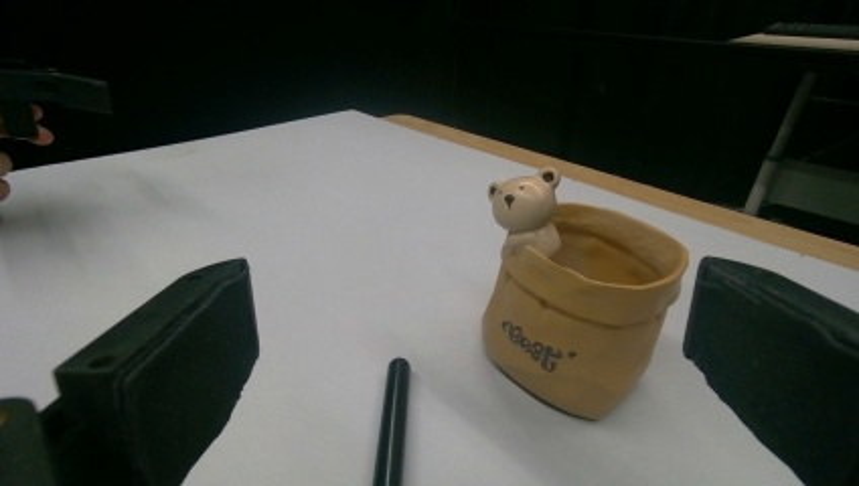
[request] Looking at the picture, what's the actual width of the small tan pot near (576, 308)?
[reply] I'd put it at 7 centimetres.
